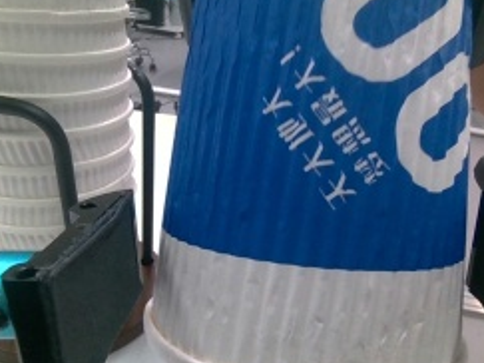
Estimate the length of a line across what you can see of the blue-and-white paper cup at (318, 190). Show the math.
True span ≈ 5.8 cm
Edge pixels: (169, 187), (466, 194)
Apparent span = √((466 - 169)² + (194 - 187)²) = 297 px
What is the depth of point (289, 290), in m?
0.077
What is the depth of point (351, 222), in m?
0.077
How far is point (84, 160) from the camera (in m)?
0.181
